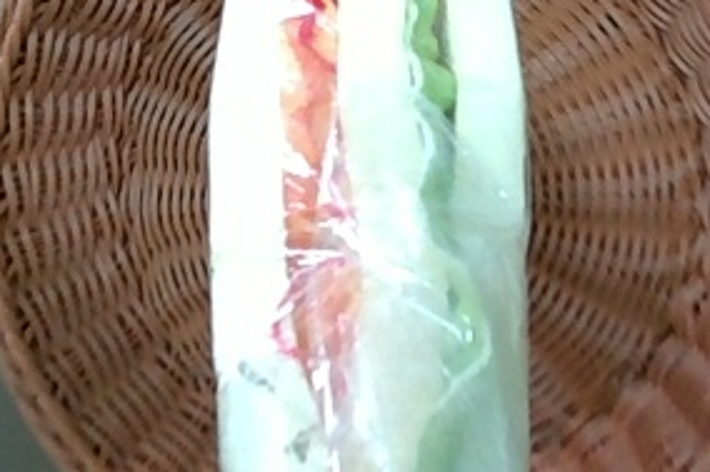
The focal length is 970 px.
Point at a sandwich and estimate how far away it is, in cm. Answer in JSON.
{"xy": [371, 315], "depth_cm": 12.3}
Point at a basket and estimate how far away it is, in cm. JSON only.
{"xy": [671, 118], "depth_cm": 34.1}
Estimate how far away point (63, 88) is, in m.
0.354
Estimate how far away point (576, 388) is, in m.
0.349
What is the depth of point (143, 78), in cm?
37.3
